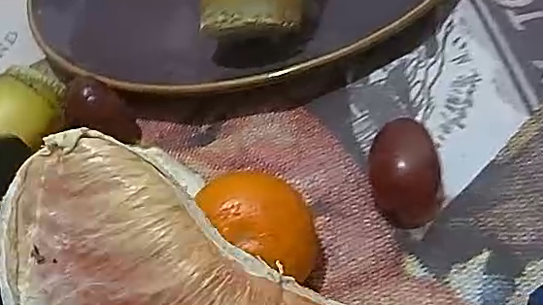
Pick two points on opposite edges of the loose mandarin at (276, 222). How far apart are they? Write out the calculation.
Actual size ≈ 3.3 cm
Edges: (207, 181), (320, 248)
Apparent size = √((320 - 207)² + (248 - 181)²) = 131 px
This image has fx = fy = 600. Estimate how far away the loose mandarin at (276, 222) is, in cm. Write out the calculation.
Depth = focal length × actual size / apparent size = 600 × 3.3 / 131 = 15.1 cm
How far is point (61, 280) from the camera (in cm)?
8.9
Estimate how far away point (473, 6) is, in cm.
20.0
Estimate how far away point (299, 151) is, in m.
0.179
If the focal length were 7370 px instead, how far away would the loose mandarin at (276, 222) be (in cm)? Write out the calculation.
Depth = focal length × actual size / apparent size = 7370 × 3.3 / 131 = 185.7 cm
